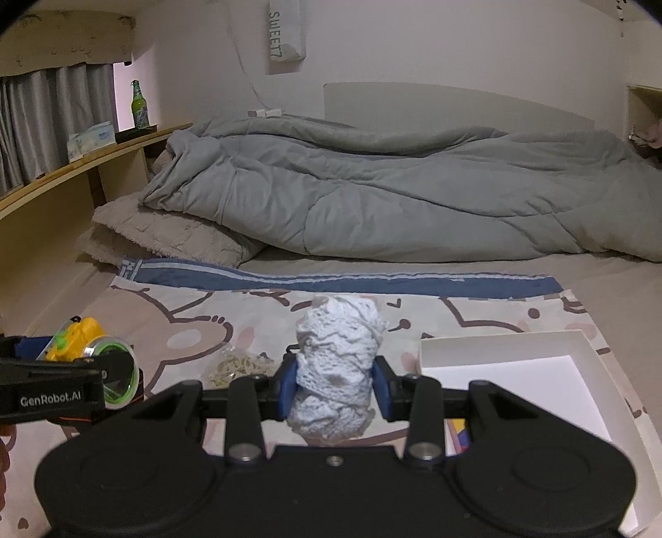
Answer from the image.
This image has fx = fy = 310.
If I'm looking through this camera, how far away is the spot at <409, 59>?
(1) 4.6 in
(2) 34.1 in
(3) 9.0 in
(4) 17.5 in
2

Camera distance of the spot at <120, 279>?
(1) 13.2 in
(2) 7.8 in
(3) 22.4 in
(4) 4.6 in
3

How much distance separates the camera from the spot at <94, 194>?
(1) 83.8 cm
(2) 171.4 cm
1

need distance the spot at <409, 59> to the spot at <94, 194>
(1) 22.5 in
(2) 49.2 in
2

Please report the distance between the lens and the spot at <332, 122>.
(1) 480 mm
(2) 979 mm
2

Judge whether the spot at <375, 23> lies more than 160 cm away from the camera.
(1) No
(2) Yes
1

